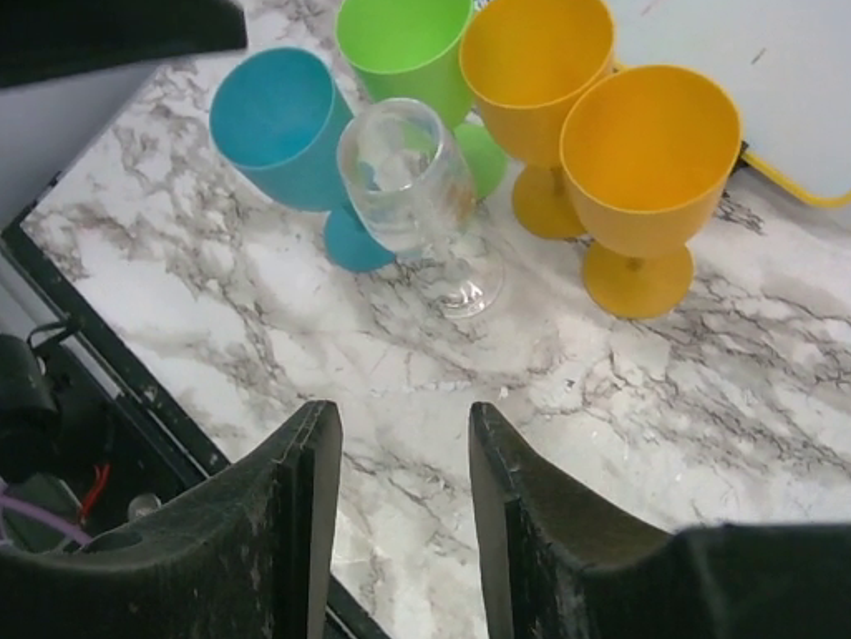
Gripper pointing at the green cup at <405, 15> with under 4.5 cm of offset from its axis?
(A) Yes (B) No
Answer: B
